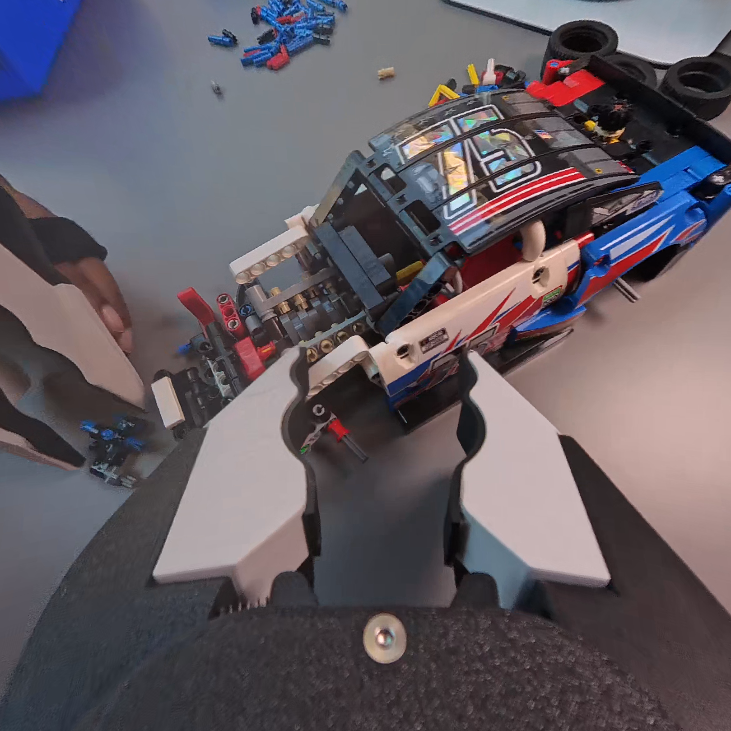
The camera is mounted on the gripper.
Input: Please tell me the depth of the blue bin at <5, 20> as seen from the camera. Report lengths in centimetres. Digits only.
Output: 31.2
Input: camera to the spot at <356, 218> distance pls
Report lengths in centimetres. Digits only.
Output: 16.6
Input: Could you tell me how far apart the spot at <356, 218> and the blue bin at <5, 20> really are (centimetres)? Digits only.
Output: 36.6
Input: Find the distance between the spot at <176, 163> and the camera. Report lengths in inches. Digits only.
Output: 11.0
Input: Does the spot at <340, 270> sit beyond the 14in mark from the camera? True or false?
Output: False.
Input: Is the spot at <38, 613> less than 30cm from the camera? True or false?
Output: True.
